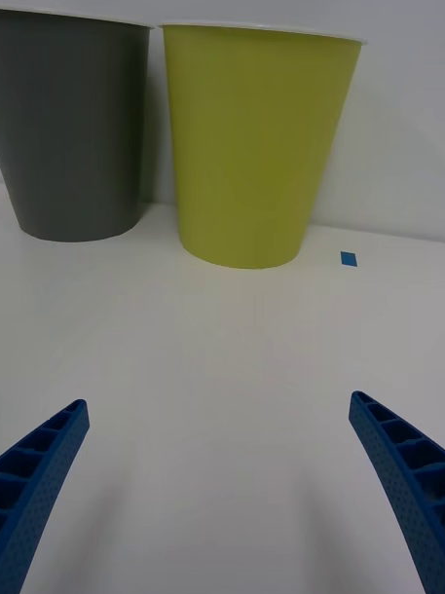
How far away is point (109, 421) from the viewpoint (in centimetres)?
25.0

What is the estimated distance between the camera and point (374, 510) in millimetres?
214

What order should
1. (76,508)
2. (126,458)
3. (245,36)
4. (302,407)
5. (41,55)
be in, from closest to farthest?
1. (76,508)
2. (126,458)
3. (302,407)
4. (245,36)
5. (41,55)

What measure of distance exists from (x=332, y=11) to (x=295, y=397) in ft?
1.434

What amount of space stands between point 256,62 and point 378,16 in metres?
0.229

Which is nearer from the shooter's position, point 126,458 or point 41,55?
point 126,458

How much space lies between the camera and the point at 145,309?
359mm

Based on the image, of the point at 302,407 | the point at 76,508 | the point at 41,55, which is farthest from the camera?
the point at 41,55

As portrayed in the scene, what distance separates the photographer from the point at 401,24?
433mm

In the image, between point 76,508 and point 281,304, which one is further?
point 281,304

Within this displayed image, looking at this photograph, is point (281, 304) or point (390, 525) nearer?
point (390, 525)

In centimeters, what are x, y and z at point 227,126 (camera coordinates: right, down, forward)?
(0.4, -15.7, 34.9)

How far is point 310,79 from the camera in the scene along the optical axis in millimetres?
326

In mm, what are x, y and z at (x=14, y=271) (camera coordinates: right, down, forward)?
(-219, -27, 397)

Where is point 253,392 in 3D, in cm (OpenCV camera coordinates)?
(2.3, 7.1, 28.1)

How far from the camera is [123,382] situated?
0.280 m

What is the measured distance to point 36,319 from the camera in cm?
33.2

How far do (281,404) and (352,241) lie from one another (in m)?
0.329

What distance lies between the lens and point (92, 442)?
0.236 meters

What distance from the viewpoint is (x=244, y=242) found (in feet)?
1.379

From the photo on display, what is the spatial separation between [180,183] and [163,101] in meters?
0.169

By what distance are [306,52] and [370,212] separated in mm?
300

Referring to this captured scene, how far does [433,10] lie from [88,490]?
568mm
